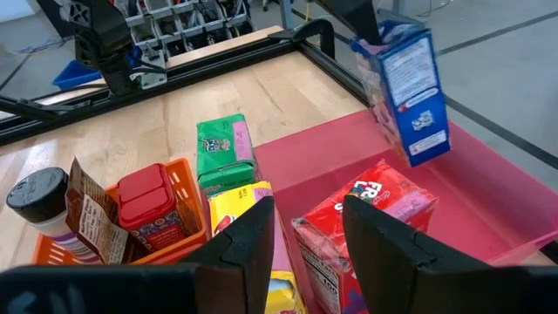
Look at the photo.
Query: Before grasping the green box located at (227, 165), should you move the gripper right? Write 1 for yes and 0 for no.
Result: 0
Query: the red jar or the red box located at (380, 186) closer to fingers
Answer in a sentence.
Result: Between the red jar and the red box located at (380, 186), the closer to the fingers is the red box.
Query: Which gripper-frame move puts the fingers right at the blue box located at (398, 68)? Answer in a sentence.
Result: Seen from the gripper's frame, the fingertips reach the blue box located at (398, 68) by moving 8 cm to the right, 4 cm up and 13 cm forward.
